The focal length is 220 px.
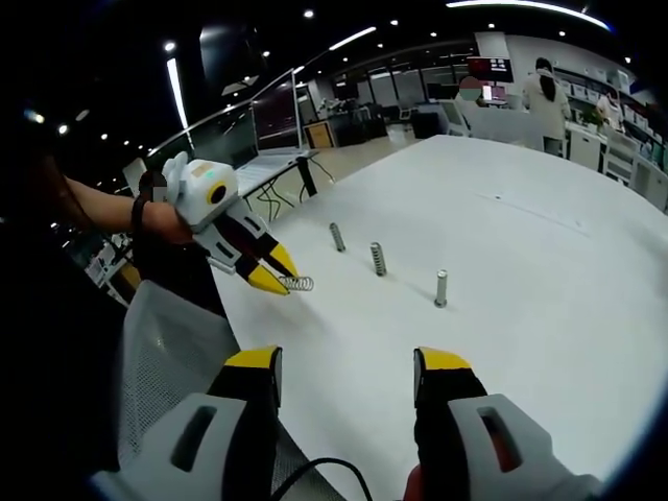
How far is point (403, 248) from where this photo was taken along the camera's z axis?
14.70 inches

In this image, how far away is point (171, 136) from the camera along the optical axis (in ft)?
12.308

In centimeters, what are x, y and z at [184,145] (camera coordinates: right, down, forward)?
(-411.9, -285.2, 411.9)

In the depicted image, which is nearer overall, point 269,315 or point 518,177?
point 269,315

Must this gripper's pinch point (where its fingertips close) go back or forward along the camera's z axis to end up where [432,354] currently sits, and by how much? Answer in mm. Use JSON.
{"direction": "back", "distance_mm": 36}

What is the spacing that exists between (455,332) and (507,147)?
918 millimetres

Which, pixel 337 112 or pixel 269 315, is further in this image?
pixel 337 112

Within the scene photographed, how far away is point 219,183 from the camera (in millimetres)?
191

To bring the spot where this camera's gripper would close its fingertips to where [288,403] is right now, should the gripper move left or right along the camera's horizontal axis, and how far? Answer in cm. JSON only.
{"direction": "left", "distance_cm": 6.8}

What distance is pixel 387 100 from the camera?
446.7 cm

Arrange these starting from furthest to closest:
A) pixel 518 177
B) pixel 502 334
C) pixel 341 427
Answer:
pixel 518 177 > pixel 502 334 > pixel 341 427

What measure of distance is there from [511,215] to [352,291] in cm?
36.5

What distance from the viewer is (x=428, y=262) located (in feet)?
1.089

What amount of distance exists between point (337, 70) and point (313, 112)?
1.403 meters

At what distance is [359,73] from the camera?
4234mm

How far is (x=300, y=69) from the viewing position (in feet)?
14.295

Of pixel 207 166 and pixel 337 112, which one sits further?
pixel 337 112

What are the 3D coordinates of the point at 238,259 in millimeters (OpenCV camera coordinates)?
(-117, 5, 229)

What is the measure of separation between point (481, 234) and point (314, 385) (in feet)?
1.189

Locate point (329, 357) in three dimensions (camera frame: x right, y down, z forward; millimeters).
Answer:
(-17, 128, 256)

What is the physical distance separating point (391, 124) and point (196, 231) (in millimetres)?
5599

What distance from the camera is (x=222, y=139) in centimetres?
463.1

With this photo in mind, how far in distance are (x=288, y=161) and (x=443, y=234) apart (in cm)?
41.4

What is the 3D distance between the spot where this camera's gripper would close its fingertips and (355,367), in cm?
13.1

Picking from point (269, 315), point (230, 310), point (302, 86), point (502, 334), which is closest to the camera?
point (502, 334)

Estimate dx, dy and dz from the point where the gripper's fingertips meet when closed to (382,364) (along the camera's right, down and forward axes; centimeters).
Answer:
(4.2, 6.4, 10.4)

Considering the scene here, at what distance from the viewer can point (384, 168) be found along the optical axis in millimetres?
717
